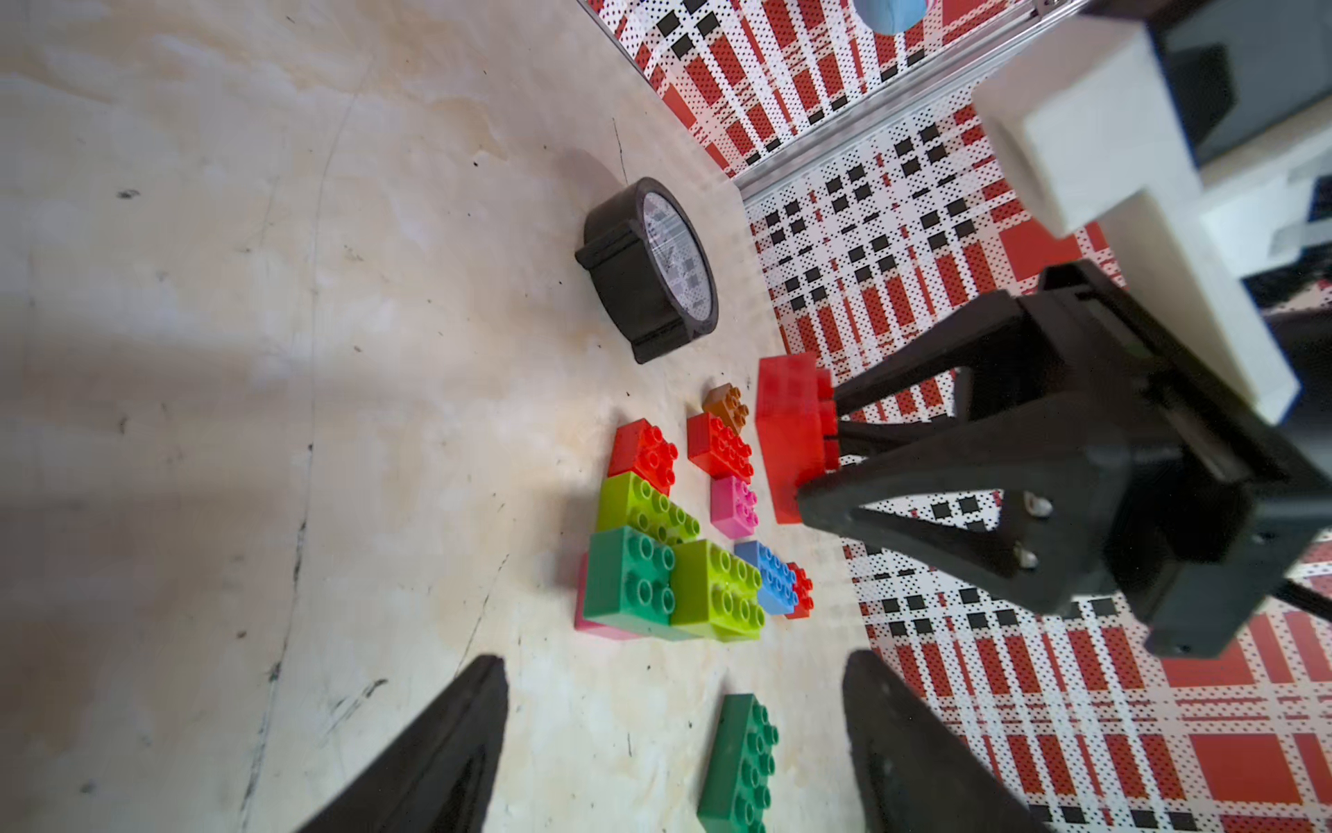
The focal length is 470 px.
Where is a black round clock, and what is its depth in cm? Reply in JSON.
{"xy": [640, 253], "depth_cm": 27.4}
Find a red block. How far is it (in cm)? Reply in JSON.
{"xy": [719, 452], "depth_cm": 33.2}
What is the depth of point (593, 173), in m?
0.330
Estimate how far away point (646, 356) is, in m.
0.305
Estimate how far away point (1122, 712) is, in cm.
55.9
